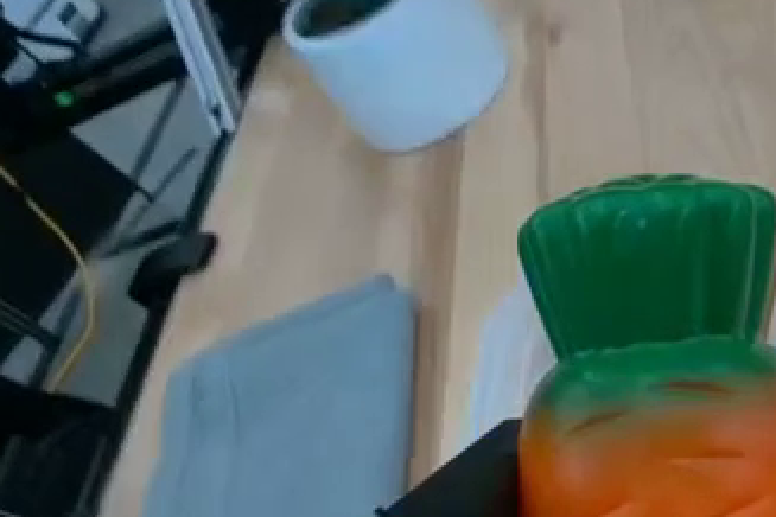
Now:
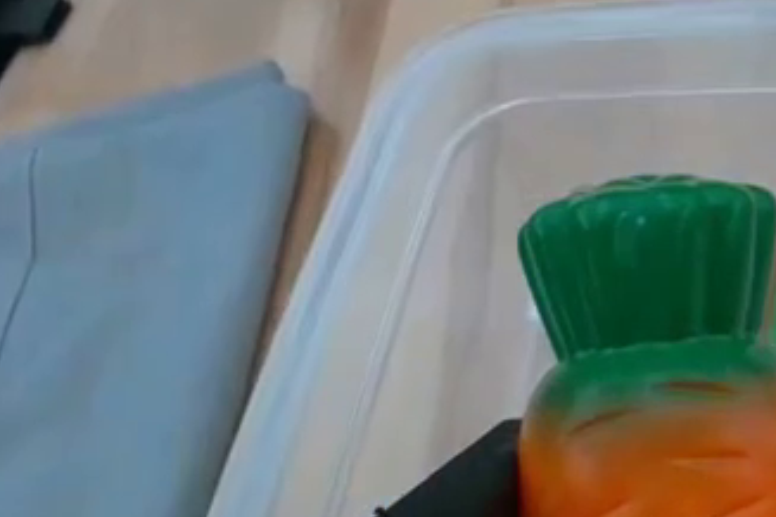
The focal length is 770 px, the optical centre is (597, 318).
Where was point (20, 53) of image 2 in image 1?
[183, 280]
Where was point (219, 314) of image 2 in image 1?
[378, 458]
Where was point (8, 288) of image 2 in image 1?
[224, 458]
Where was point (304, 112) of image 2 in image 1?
[412, 309]
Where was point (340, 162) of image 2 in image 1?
[441, 339]
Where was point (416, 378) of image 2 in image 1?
hidden
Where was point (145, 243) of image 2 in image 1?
[317, 415]
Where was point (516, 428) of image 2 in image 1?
on the gripper
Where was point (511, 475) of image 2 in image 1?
on the gripper
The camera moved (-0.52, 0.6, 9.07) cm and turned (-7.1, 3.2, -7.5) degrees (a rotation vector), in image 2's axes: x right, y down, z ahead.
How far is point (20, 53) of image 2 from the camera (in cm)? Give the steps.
Same point in image 1: (183, 280)
Lens distortion: too large to triangulate
Depth by eye ≈ 32.3 cm
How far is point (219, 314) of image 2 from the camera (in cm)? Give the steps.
Same point in image 1: (378, 458)
Lens distortion: small
With the camera's turn undone = (378, 458) rotated by (7.1, -3.2, 7.5) degrees = (323, 330)
Disparity in x = 323 − 219 = 104 px
Pixels from centre = 323 − 597 = -274 px
Depth = (focal length × move right − pixels from centre × move ahead) / disparity = (770 × (-0.52) − (-274) × 9.07) / 104 = (-400.4 − (-2485.18)) / 104 = 2084.78 / 104 = 20.0 cm
